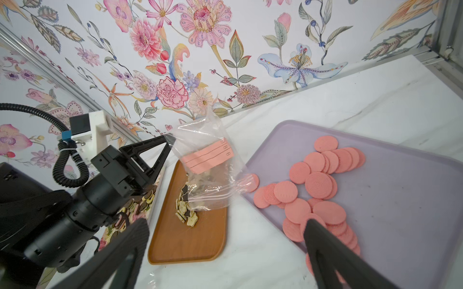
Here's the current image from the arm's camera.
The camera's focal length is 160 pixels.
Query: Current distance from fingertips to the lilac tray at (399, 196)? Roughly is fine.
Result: 0.29 metres
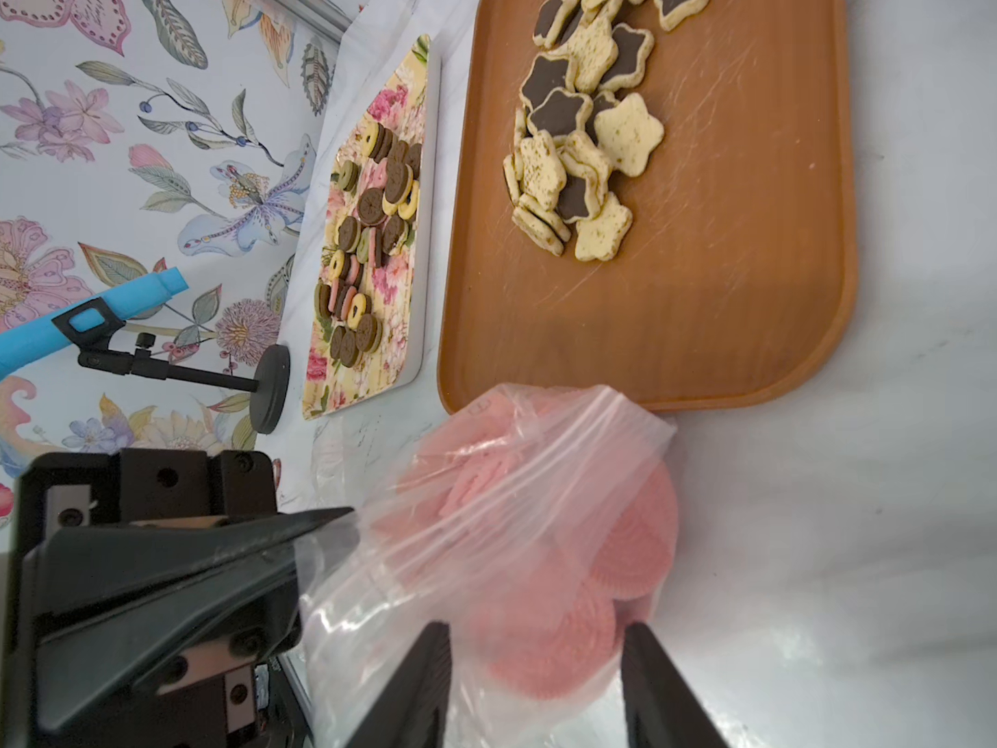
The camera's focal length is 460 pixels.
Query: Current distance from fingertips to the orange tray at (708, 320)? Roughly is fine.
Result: 0.13 metres
